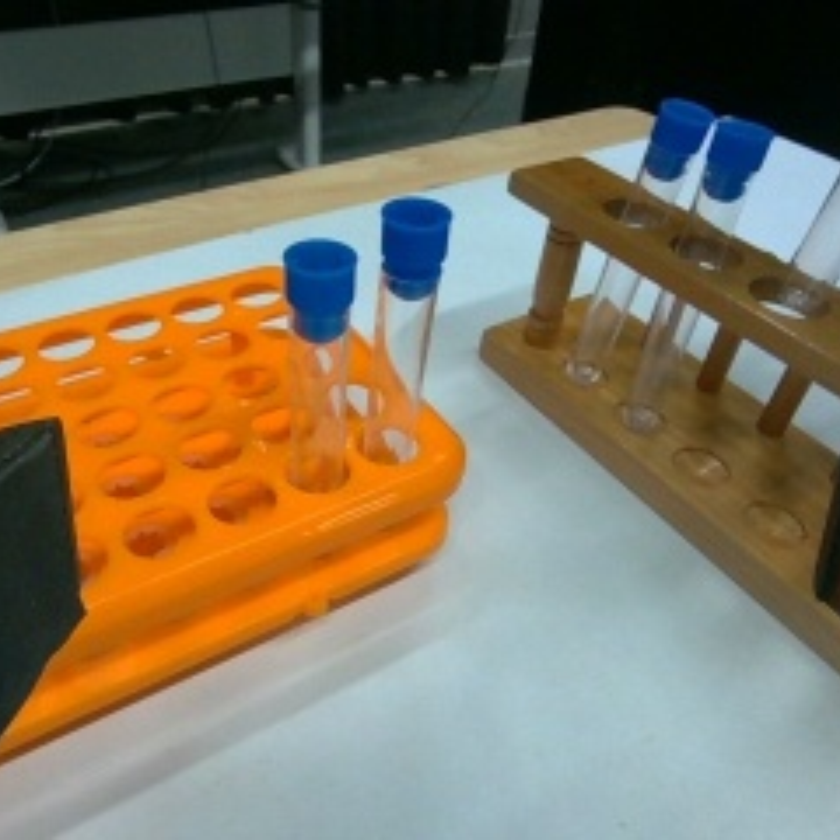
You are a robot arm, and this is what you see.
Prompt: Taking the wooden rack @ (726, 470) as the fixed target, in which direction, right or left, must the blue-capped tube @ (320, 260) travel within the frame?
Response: right

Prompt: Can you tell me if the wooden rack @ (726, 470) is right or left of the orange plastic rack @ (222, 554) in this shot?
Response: right

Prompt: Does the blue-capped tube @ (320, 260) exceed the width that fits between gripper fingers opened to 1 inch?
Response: nope

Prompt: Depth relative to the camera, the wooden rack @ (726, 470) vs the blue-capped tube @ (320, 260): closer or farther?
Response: farther

